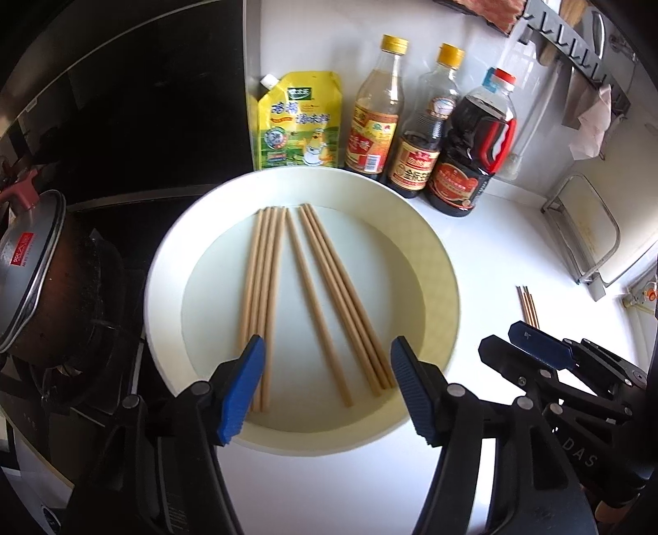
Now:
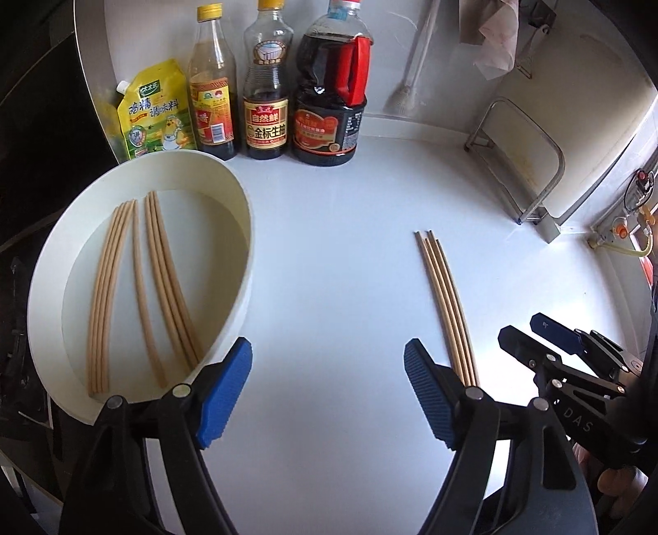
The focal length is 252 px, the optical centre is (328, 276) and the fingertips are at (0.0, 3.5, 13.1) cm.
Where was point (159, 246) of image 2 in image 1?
[331, 261]
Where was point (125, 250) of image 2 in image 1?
[283, 258]
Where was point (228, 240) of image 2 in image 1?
[401, 273]
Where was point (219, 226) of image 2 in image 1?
[390, 257]
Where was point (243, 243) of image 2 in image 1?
[414, 278]
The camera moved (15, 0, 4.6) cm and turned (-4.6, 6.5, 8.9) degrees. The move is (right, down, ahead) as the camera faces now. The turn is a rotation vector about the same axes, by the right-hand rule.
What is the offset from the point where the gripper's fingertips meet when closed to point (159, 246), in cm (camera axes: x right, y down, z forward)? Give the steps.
In image 1: (331, 261)
Lens distortion: too large to triangulate
Estimated depth ≈ 22.4 cm
Right of the camera ≈ -18.0 cm
Down from the camera ≈ -3.2 cm
Offset = (right, down, depth) − fingertips = (-18.0, -3.2, 22.4) − (0.0, 3.5, 13.1) = (-18.0, -6.7, 9.3) cm
Between the fingers? no
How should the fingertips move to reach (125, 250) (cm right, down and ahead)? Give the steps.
In image 1: (283, 258)
Lens distortion: too large to triangulate
Estimated depth ≈ 21.9 cm
Right of the camera ≈ -23.4 cm
Down from the camera ≈ -3.0 cm
Offset = (right, down, depth) − fingertips = (-23.4, -3.0, 21.9) − (0.0, 3.5, 13.1) = (-23.4, -6.5, 8.8) cm
Between the fingers? no
